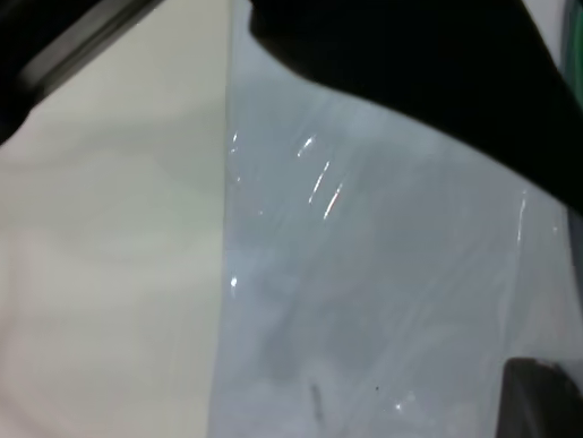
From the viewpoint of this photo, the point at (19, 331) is 314 millimeters away.
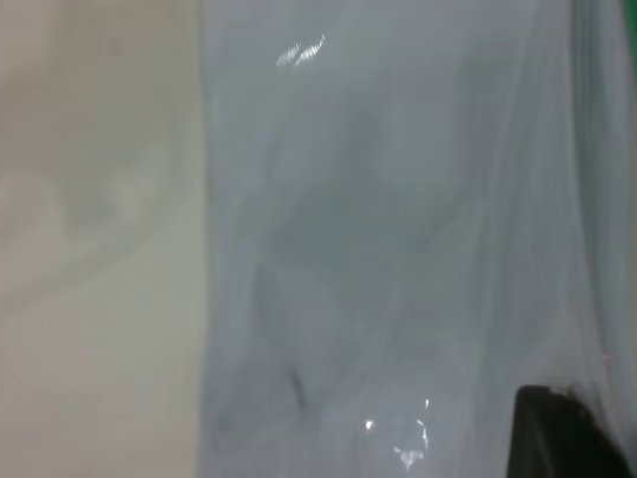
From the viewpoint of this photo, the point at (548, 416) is 111 millimeters away.
